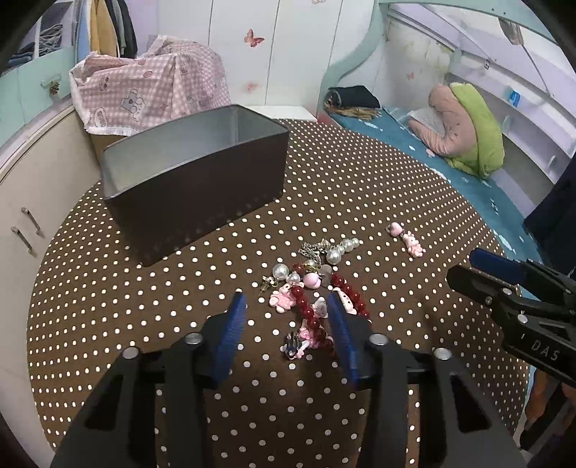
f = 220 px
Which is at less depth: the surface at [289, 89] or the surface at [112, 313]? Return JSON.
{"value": "surface at [112, 313]"}
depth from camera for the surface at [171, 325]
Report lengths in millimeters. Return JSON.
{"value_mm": 122}
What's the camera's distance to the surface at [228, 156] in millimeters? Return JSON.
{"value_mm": 136}
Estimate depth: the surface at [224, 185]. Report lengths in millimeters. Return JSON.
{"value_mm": 152}
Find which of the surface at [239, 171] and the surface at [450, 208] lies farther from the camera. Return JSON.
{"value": "surface at [450, 208]"}
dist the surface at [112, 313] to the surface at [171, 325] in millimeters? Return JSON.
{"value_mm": 51}
